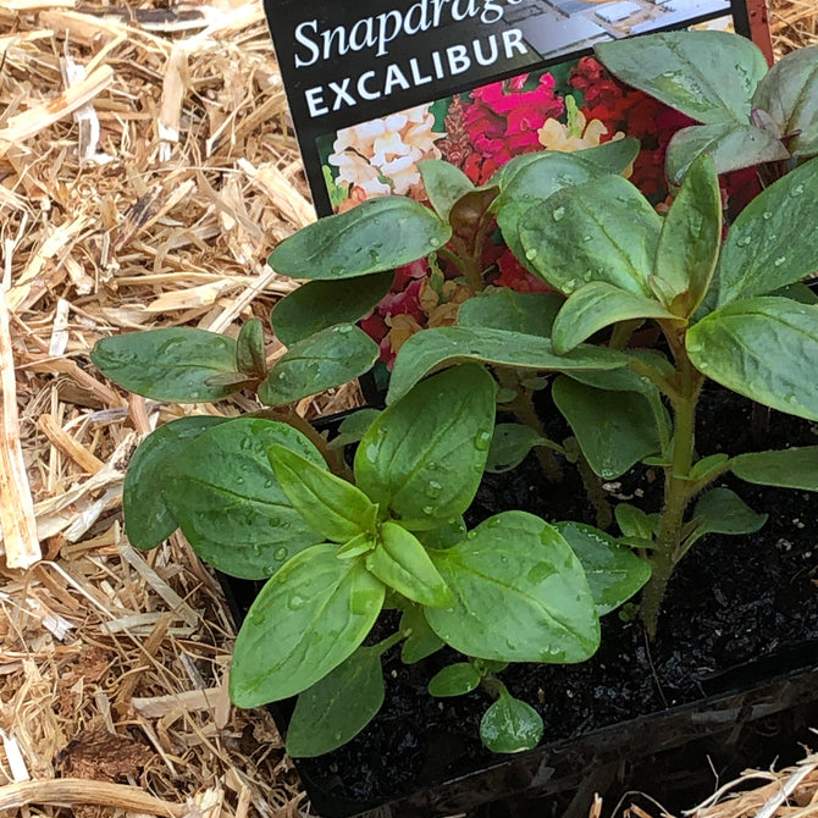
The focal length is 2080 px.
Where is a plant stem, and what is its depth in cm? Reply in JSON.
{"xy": [674, 482], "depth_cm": 29.9}
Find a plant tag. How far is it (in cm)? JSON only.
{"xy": [506, 43], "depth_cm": 33.3}
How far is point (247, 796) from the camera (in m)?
0.324
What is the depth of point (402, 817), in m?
0.305
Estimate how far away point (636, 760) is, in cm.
31.7
